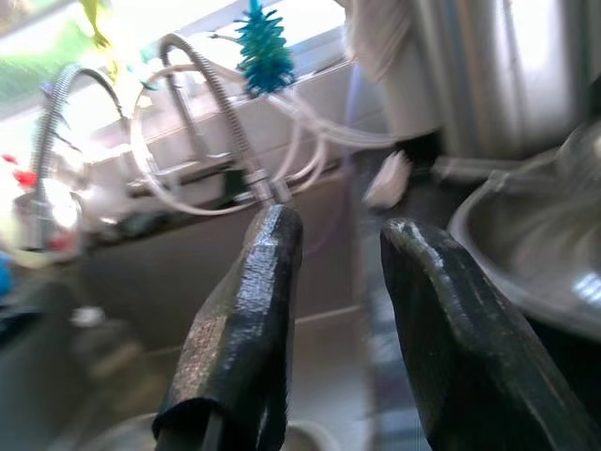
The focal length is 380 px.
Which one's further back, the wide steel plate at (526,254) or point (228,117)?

point (228,117)

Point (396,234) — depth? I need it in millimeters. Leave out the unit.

86

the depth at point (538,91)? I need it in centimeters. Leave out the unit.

27

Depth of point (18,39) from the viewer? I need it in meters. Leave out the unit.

0.59

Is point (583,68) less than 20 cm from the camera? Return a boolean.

False

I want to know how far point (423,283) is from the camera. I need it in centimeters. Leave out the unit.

7

